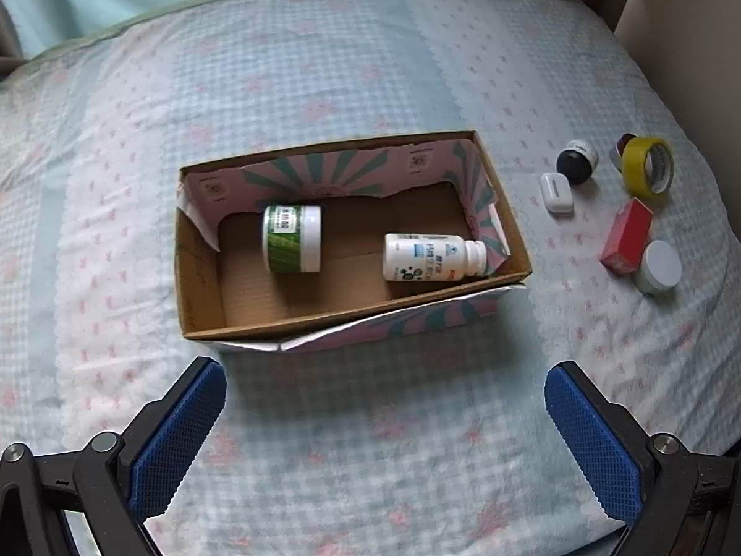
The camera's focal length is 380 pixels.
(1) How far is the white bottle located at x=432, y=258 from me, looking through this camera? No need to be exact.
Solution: 38 cm
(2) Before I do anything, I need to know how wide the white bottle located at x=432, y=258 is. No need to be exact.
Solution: 5 cm
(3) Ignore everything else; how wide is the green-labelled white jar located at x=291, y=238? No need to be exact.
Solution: 6 cm
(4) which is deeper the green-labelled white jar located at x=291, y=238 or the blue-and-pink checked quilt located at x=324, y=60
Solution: The blue-and-pink checked quilt
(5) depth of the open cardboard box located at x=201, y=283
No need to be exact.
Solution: 34 cm
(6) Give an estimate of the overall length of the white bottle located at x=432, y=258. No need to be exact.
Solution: 11 cm
